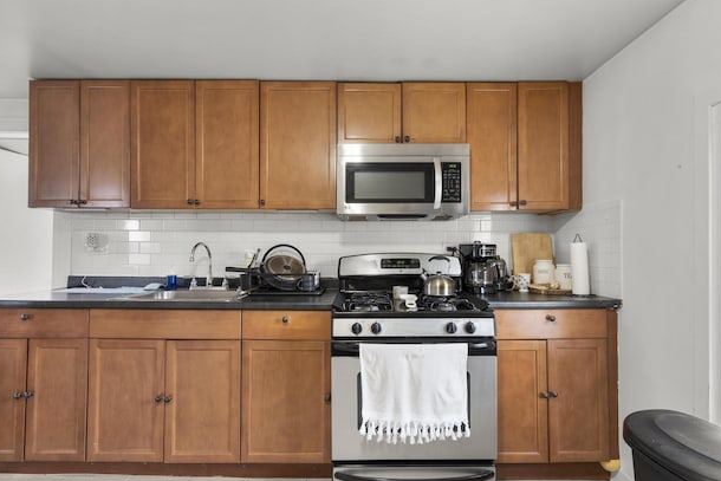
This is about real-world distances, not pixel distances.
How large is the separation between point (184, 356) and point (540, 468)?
2077mm

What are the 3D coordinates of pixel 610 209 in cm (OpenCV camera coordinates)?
(142, -17, 237)

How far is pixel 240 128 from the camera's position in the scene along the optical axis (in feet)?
8.80

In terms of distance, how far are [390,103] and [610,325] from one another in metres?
1.83

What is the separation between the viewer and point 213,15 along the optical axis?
6.51 ft

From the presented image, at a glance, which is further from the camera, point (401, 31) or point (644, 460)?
point (401, 31)

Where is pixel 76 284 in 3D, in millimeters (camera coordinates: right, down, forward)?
(-2025, 313, 3040)

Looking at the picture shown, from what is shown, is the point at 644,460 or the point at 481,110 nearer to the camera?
the point at 644,460

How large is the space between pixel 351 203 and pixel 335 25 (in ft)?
3.25

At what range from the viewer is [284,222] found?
3.02m

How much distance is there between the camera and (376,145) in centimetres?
261

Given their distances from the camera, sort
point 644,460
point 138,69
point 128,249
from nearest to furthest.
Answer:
point 644,460
point 138,69
point 128,249

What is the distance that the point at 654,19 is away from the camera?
1.97m

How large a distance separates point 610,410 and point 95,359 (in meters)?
2.83

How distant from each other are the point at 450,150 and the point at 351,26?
96 centimetres

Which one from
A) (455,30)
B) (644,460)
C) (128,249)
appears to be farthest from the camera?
(128,249)

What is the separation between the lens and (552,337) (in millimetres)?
2298

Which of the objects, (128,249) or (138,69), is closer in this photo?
(138,69)

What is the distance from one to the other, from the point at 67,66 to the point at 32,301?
1390 mm

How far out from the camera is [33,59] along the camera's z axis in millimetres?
2485

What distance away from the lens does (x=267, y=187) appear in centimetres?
268

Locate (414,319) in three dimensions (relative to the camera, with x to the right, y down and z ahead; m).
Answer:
(0.26, 0.39, 2.06)

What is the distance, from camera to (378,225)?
9.91ft
